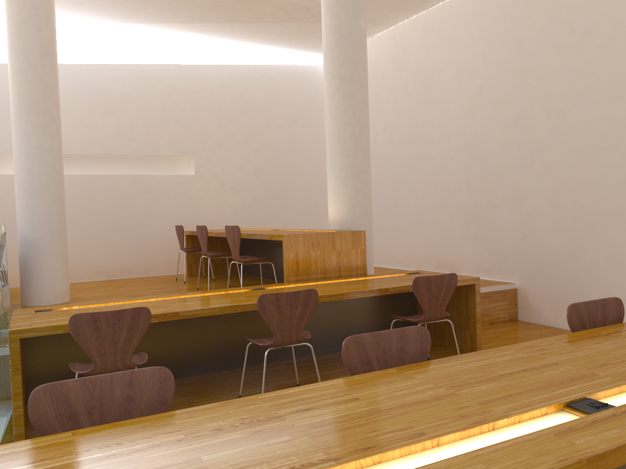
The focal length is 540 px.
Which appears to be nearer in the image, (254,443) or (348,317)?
(254,443)

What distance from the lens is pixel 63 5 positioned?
6168mm

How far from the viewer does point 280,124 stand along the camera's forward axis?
8.23 m

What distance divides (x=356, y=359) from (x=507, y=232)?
160 inches

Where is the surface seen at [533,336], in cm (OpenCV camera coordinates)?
(193, 89, 473)

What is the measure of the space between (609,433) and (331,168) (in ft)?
13.4

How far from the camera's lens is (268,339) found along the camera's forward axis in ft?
11.0

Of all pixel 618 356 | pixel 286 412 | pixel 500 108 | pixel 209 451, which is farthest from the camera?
pixel 500 108

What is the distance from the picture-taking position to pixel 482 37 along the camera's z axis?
571cm

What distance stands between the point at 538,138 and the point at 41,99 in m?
4.67

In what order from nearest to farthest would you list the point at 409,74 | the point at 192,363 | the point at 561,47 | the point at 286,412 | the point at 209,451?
1. the point at 209,451
2. the point at 286,412
3. the point at 192,363
4. the point at 561,47
5. the point at 409,74

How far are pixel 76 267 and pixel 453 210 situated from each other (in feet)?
15.6

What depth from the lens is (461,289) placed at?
430 centimetres

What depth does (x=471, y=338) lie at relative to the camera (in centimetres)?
424

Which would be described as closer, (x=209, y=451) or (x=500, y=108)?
(x=209, y=451)

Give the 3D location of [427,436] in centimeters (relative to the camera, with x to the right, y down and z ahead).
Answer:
(27, 47, 126)

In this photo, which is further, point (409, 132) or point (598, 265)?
point (409, 132)

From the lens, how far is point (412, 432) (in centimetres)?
129

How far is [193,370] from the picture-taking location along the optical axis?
12.8 feet

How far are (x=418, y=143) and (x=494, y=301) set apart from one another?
7.64 feet

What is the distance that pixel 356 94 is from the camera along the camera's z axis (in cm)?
506

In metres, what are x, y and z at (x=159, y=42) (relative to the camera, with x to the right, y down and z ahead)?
(-2.12, -2.66, 7.50)

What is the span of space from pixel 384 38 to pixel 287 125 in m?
1.96
